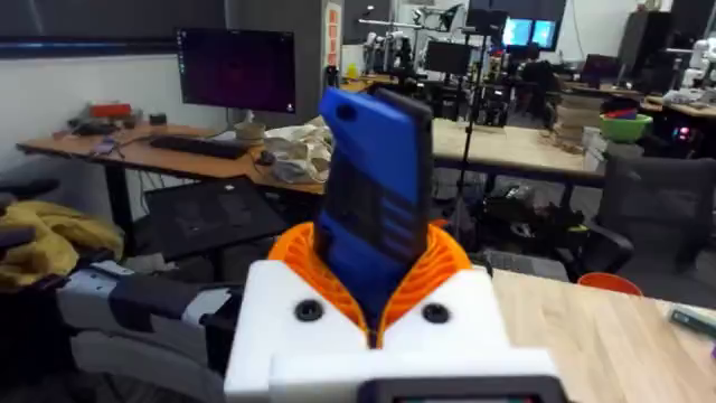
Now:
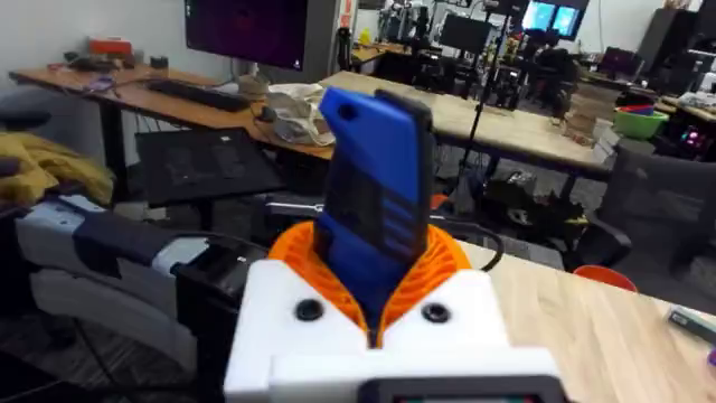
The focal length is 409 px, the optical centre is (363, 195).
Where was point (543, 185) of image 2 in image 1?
[541, 196]
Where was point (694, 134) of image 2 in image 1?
[685, 130]
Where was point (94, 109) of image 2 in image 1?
[99, 171]
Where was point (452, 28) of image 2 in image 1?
[435, 53]
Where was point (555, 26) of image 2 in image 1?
[534, 39]
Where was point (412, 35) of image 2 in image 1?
[397, 65]
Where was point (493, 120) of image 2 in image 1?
[485, 138]
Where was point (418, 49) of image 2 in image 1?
[405, 78]
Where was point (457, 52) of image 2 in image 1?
[442, 75]
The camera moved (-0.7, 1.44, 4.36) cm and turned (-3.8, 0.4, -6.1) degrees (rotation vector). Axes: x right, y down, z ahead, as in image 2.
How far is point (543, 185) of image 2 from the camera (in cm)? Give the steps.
Match in image 1: (541, 196)
Lens distortion: small
Without the rotation = (541, 196) rotated by (3.8, -0.4, 6.1) degrees = (538, 188)
Disparity in x = 538 − 543 = -5 px, too small to triangulate
Estimated depth ≈ 266.5 cm
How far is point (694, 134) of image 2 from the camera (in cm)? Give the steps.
Match in image 1: (685, 130)
Lens distortion: small
Without the rotation = (685, 130) rotated by (3.8, -0.4, 6.1) degrees = (690, 137)
Disparity in x = 690 − 694 = -4 px, too small to triangulate
Estimated depth ≈ 371.2 cm
